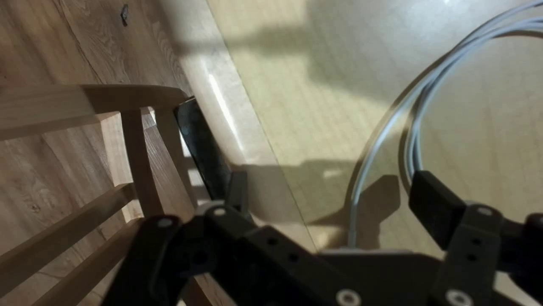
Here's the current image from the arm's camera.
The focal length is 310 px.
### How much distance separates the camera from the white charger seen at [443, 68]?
About 16.0 cm.

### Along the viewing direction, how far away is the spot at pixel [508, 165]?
I'd estimate 17.4 cm.

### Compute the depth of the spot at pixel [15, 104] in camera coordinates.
Looks like 22.3 cm.

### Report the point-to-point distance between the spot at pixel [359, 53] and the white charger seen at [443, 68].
roughly 4.4 cm

